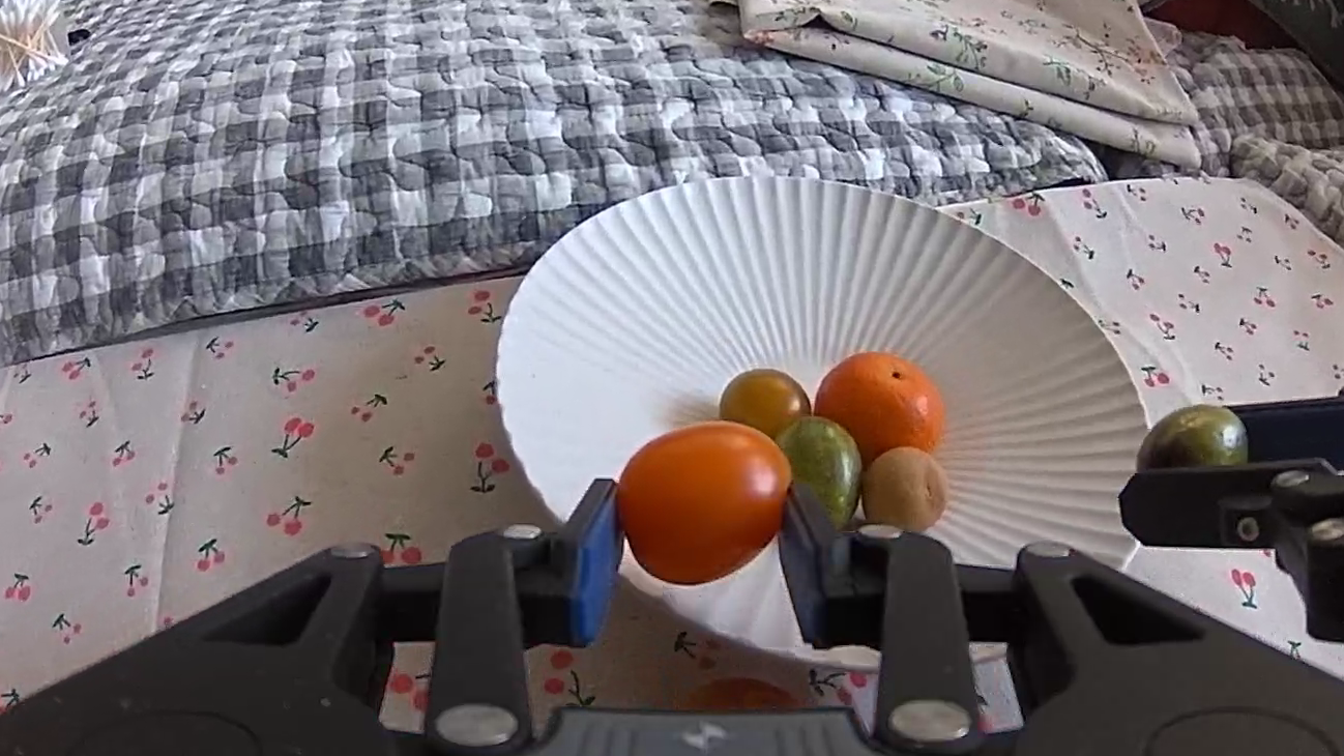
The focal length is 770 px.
For the orange tomato at pixel (703, 491) to reach the white ribbed plate at pixel (692, 286), which vertical direction in the image does it need to move?
Answer: up
The white ribbed plate at pixel (692, 286) is staying where it is; to get the orange tomato at pixel (703, 491) there, must it go farther from the camera or closer to it?
Answer: farther
Check this for me: is the orange tomato at pixel (703, 491) wider than 5 centimeters? True or false?
Answer: false
